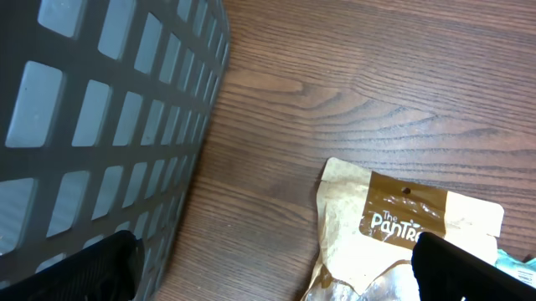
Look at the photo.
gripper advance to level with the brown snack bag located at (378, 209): 124mm.
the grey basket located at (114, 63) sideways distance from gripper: 63mm left.
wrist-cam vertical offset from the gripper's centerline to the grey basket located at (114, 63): 56mm up.
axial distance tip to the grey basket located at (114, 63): 45mm.
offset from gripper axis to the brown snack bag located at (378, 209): 99mm right, then 81mm down.
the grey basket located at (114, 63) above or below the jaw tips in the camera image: Above.
